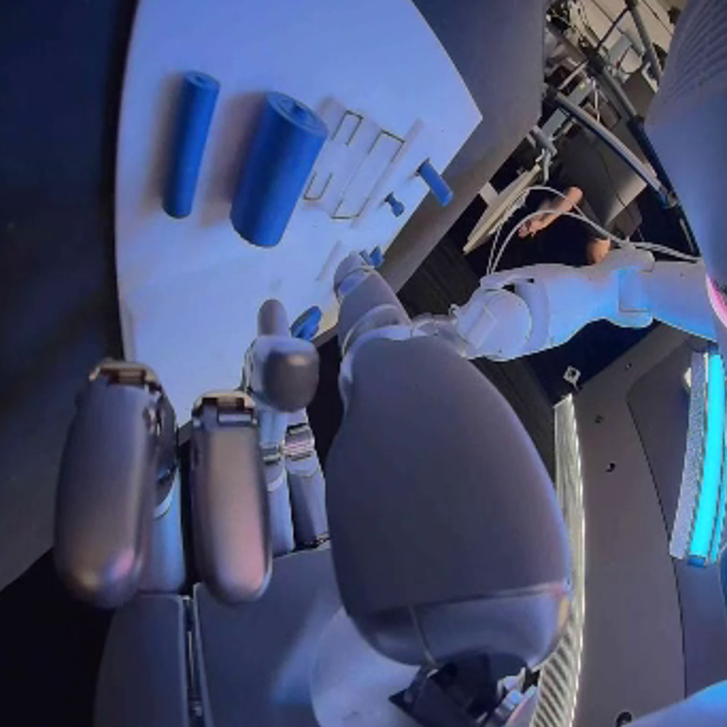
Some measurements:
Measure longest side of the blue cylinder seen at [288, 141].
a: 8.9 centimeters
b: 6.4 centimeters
b
